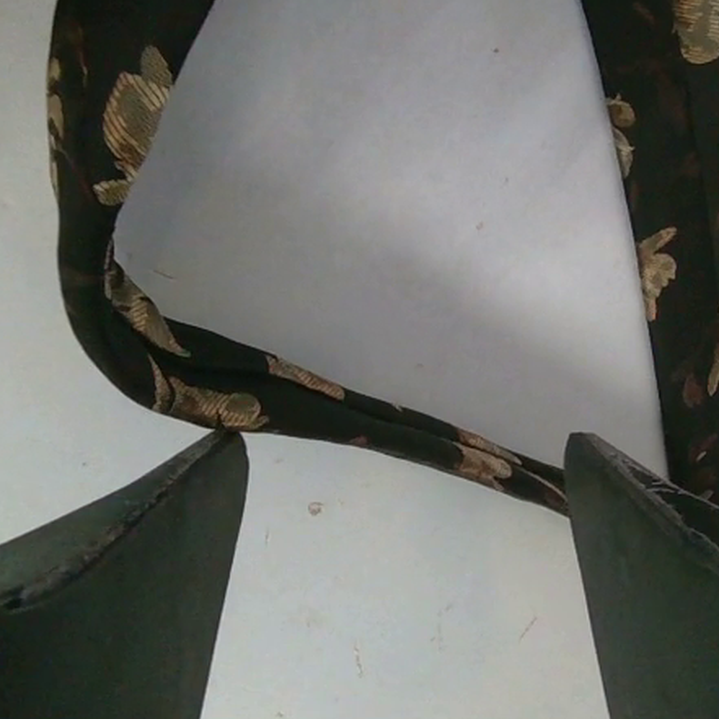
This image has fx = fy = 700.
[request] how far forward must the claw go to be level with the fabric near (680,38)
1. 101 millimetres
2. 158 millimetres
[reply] 1. 101 millimetres
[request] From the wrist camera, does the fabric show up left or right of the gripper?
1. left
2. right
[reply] 2. right
